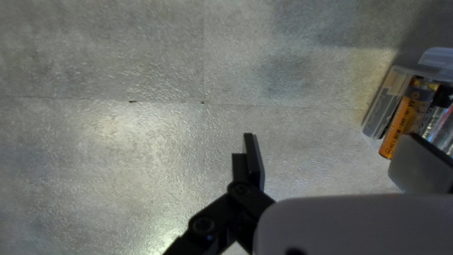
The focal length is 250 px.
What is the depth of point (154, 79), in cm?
17.8
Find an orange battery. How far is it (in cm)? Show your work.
Pixel: (417, 97)
Edge pixels: (387, 158), (425, 81)
Size in pixels = √((425 − 387)² + (158 − 81)²) = 86 px
Physical size ≈ 5.5 cm
Distance from the camera = focal length × physical size / size in pixels = 250 × 5.5 / 86 = 16.0 cm
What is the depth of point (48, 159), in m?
0.214
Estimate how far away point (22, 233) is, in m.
0.262
